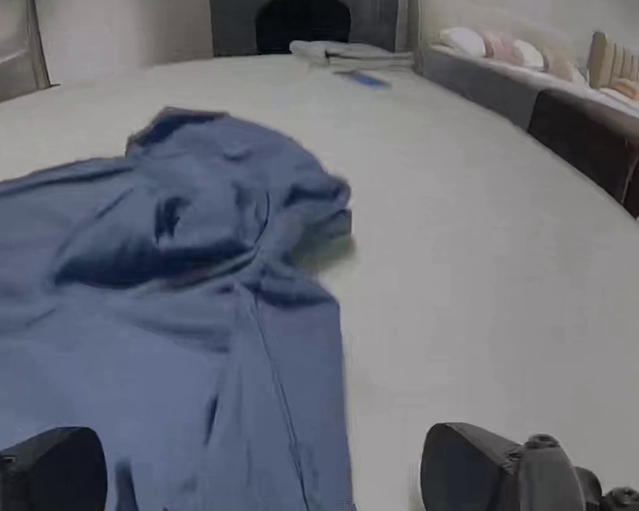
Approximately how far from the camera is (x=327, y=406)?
0.147 metres

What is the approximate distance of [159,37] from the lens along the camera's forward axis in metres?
2.059

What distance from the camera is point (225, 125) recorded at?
33.5 centimetres

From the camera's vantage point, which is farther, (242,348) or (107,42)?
(107,42)

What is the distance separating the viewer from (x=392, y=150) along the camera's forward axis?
388 mm

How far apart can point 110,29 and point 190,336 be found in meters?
2.819

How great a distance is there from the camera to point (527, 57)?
7.041 feet

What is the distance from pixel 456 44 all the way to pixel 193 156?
2621 millimetres

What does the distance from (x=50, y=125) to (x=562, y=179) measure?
852mm

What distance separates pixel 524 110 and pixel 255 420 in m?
1.890

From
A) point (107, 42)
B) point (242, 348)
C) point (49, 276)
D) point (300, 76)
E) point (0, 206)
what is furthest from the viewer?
point (107, 42)

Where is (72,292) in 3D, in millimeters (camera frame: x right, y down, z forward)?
(-154, 23, 181)

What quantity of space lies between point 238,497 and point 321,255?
0.157m

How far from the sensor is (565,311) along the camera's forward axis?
210 millimetres

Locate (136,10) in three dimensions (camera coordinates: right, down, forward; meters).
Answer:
(-1.249, -1.809, 1.877)

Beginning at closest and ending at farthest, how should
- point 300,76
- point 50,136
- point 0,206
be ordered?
point 0,206 < point 50,136 < point 300,76

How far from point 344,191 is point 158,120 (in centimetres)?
21.5

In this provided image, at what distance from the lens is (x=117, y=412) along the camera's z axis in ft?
0.438

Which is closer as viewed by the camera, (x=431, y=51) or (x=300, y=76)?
(x=300, y=76)

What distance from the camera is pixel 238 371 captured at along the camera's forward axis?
0.504 ft

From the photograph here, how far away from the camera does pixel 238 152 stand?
299 millimetres

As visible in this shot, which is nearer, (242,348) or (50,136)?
(242,348)

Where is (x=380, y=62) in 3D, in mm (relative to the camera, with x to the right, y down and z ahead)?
(176, -516, 846)
